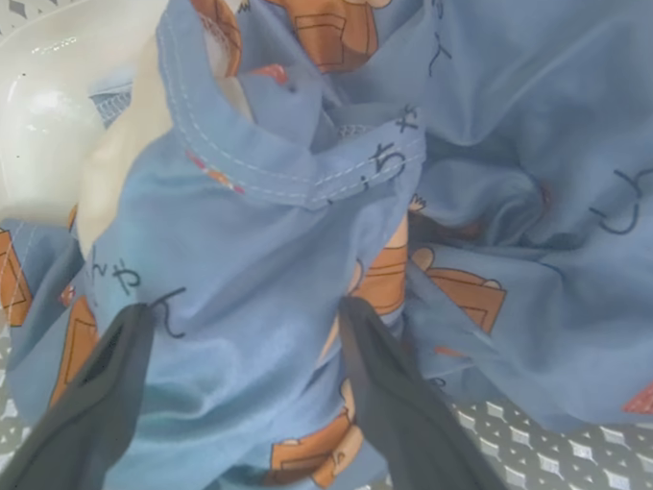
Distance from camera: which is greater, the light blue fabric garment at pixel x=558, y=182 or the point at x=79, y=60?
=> The point at x=79, y=60
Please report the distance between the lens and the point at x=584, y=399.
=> 12.7 centimeters
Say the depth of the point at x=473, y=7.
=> 12.7 centimeters
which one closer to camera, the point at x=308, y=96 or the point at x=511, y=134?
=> The point at x=308, y=96
